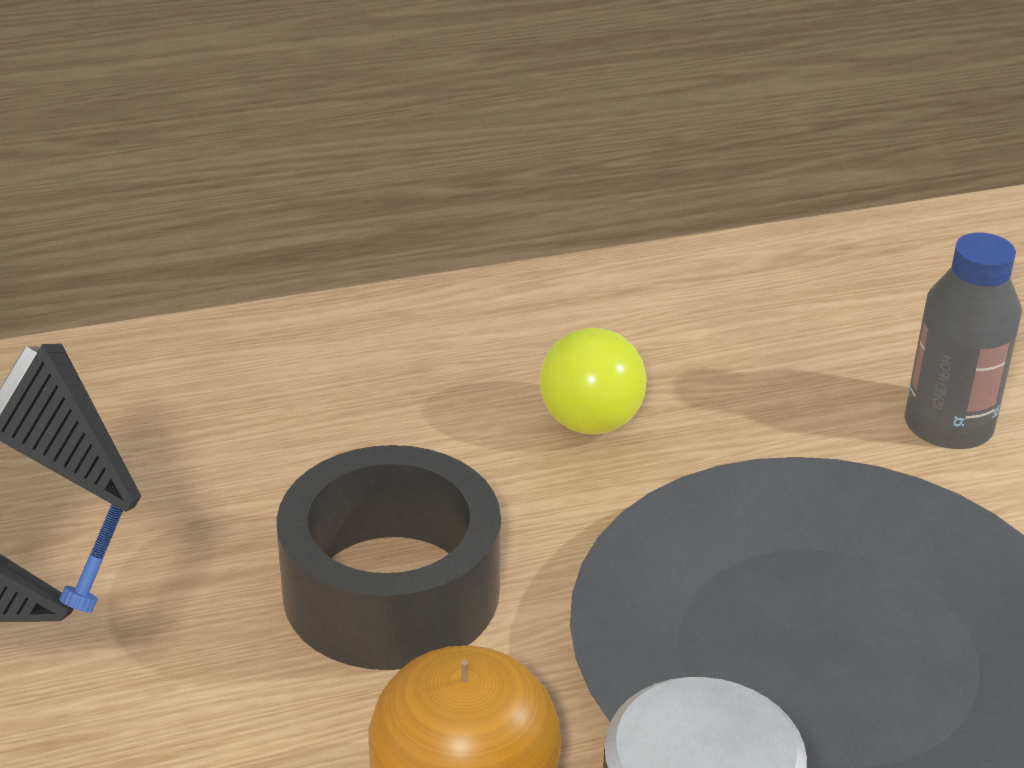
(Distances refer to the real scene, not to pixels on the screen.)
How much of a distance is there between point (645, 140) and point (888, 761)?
1789mm

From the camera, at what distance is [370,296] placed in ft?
3.536

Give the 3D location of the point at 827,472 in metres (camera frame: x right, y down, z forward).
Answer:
(0.161, 0.045, 0.929)

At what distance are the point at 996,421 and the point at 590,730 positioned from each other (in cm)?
31.1

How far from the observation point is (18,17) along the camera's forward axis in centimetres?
277.7

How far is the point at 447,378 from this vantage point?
1.016 meters

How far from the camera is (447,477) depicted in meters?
0.876

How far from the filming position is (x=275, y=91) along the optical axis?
2.608m

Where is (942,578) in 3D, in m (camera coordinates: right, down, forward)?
(0.209, 0.095, 0.886)

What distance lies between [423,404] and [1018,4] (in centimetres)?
214.0

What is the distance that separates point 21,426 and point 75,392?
0.84 inches

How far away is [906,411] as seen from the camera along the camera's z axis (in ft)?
3.250

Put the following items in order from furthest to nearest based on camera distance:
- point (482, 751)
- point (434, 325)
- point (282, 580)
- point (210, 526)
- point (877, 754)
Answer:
point (434, 325)
point (210, 526)
point (282, 580)
point (877, 754)
point (482, 751)

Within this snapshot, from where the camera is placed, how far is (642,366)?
0.961 metres

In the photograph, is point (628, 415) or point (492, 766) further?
point (628, 415)

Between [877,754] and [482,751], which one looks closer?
[482,751]

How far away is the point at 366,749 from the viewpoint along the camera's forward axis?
2.638 ft
